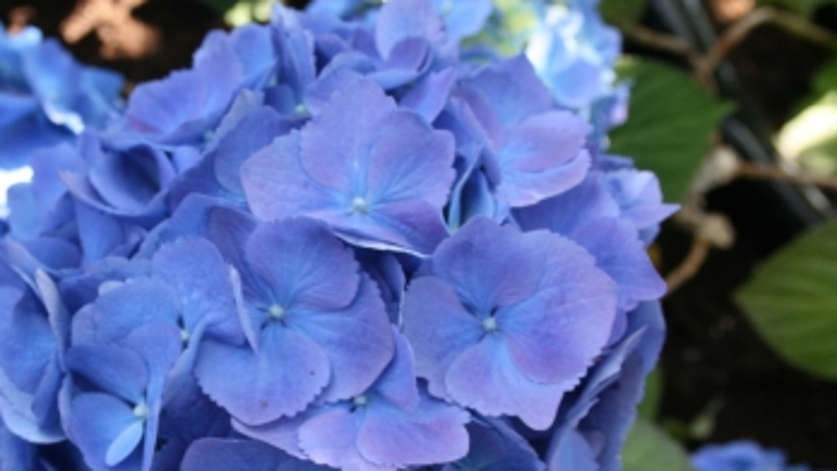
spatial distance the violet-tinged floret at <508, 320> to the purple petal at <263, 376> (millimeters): 54
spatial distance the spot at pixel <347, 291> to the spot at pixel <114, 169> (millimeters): 77
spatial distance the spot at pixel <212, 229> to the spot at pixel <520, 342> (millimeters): 68
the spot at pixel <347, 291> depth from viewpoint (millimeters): 378
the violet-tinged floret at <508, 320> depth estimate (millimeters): 388
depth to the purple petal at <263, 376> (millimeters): 375
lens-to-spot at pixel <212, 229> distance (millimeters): 387
